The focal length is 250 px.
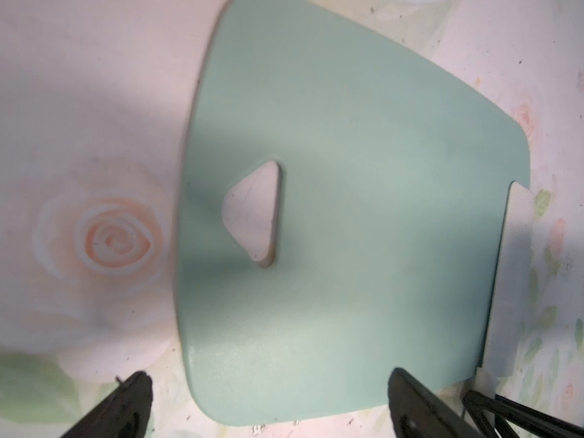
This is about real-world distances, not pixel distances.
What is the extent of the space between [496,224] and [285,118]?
0.774 feet

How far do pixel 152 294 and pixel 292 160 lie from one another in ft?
0.326

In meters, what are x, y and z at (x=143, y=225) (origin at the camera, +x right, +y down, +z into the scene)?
(-0.070, 0.003, 0.110)

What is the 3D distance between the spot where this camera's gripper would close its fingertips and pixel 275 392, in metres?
0.069

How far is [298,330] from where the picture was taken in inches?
5.92

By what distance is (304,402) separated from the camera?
155 millimetres

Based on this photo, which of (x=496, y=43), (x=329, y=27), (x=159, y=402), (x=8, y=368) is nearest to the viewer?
(x=8, y=368)

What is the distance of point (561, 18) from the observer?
29.9 cm

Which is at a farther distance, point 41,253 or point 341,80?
point 341,80

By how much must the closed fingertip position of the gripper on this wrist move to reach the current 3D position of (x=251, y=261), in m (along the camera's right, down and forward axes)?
(-0.015, -0.032, 0.042)

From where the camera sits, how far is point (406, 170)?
0.623 feet

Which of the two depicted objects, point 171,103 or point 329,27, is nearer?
point 171,103

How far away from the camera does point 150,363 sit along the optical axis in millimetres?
113

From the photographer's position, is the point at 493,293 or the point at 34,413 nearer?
the point at 34,413

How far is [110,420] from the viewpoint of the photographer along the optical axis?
0.064m

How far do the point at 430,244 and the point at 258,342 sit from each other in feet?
0.502

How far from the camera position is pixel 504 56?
0.824 ft

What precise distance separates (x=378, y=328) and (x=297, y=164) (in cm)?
12.6

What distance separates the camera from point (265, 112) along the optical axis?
13.6 centimetres

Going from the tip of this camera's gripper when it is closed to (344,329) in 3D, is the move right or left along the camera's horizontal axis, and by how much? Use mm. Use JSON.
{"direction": "right", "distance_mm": 43}

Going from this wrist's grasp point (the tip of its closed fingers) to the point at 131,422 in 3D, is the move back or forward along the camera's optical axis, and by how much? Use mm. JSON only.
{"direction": "back", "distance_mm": 19}

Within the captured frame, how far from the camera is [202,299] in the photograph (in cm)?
12.3

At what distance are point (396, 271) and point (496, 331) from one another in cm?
16.6

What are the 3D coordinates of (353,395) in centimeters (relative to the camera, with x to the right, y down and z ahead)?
(4.3, 11.8, 17.5)

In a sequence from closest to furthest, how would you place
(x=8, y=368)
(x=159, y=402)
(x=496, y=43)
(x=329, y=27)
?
1. (x=8, y=368)
2. (x=159, y=402)
3. (x=329, y=27)
4. (x=496, y=43)

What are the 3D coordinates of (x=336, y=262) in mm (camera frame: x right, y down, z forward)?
(28, 27, 162)

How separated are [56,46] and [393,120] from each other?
7.38 inches
